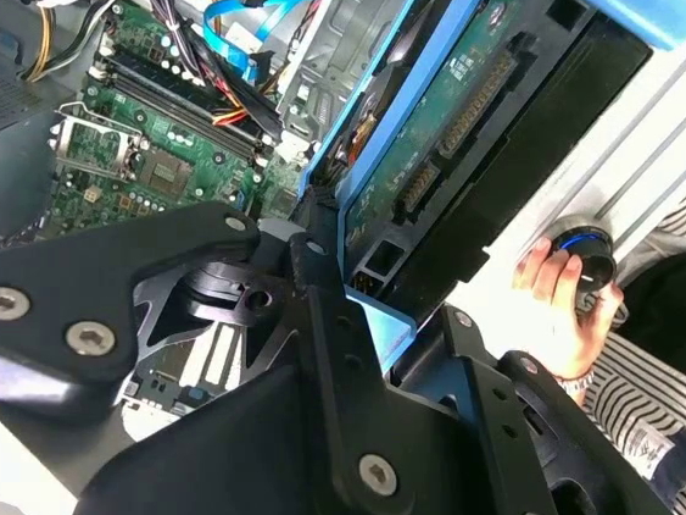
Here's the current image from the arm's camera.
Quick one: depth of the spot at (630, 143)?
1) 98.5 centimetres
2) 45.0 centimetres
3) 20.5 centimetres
2
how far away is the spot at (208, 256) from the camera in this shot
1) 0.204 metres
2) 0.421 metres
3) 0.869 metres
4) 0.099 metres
4
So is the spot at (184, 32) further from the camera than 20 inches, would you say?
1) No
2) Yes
1
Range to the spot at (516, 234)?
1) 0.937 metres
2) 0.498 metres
2
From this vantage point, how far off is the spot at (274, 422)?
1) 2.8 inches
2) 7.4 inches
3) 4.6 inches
1
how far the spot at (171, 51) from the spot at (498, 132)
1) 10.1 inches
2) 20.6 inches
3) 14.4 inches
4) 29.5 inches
3
